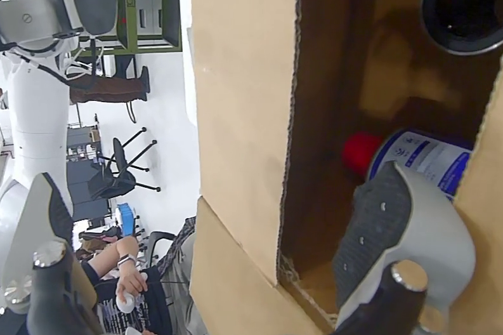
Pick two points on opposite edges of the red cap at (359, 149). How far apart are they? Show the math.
Real size ≈ 3.3 cm
Endpoints: (350, 168), (368, 132)
Size in the image = √((368 - 350)² + (168 - 132)²) = 40 px
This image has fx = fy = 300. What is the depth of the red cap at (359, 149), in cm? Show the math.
Distance = focal length × real size / size in the image = 300 × 3.3 / 40 = 24.8 cm
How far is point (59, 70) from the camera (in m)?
0.396
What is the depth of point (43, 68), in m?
0.371
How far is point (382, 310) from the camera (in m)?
0.065
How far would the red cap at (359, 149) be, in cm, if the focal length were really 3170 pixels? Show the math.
Distance = focal length × real size / size in the image = 3170 × 3.3 / 40 = 261.5 cm
